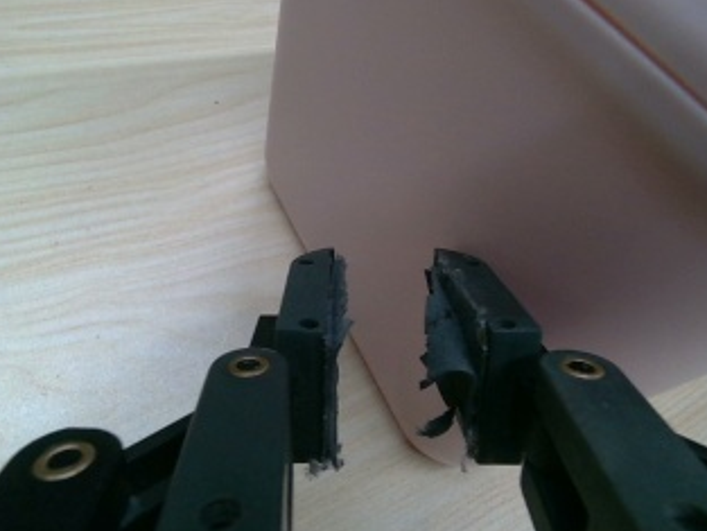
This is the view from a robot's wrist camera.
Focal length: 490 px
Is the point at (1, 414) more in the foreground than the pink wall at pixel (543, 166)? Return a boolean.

false

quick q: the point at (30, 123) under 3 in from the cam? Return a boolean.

false

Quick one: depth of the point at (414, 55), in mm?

The point at (414, 55) sits about 89 mm away.

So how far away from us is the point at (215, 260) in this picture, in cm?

The point at (215, 260) sits about 17.7 cm away.

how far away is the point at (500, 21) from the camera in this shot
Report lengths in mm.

73 mm or so.

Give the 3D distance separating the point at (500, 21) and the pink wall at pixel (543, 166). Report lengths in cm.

About 2.2 cm apart.

